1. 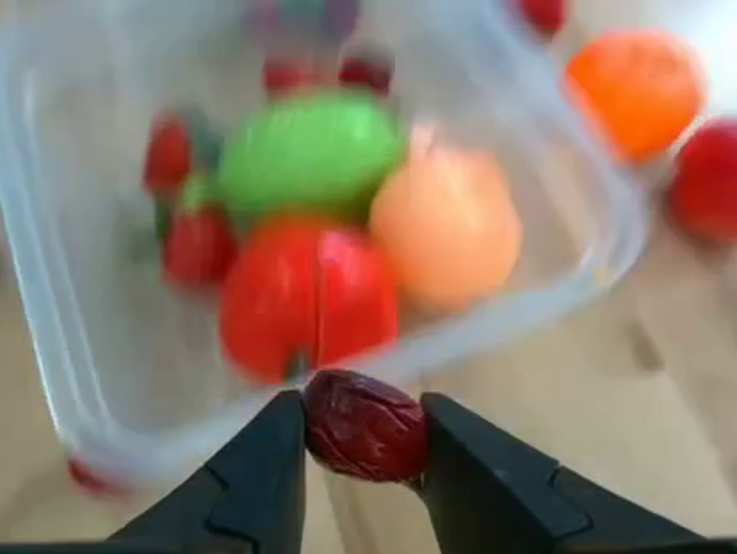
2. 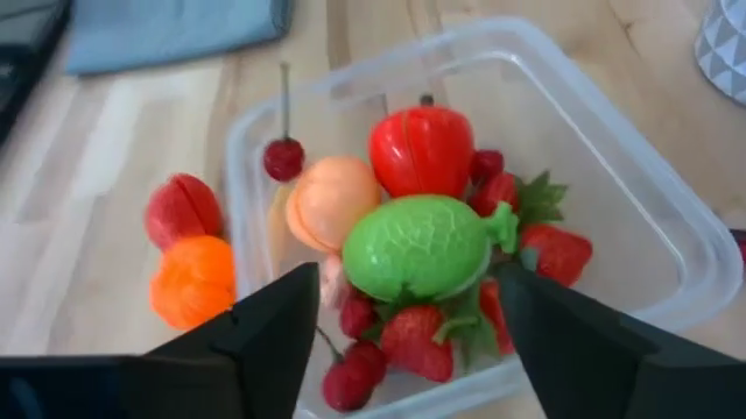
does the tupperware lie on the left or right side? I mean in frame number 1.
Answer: Left
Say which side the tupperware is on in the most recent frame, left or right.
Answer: Right
